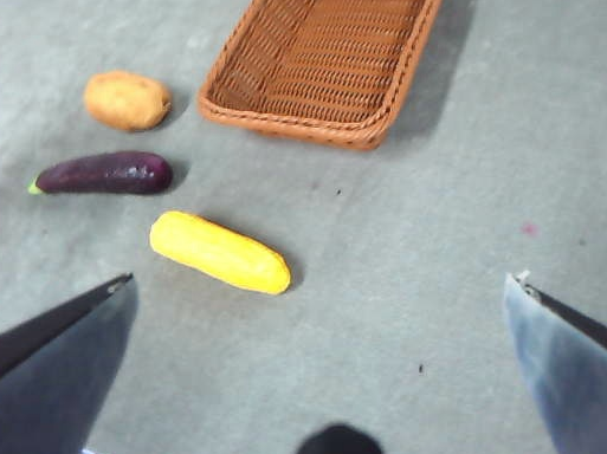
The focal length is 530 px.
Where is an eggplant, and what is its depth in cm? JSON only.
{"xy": [120, 172], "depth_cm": 49.5}
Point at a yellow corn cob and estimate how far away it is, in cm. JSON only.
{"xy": [191, 240], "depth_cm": 42.4}
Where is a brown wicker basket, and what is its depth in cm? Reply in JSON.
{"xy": [317, 62], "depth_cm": 54.9}
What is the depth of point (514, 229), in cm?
40.5
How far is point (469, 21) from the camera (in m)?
0.53
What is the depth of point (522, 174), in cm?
42.7
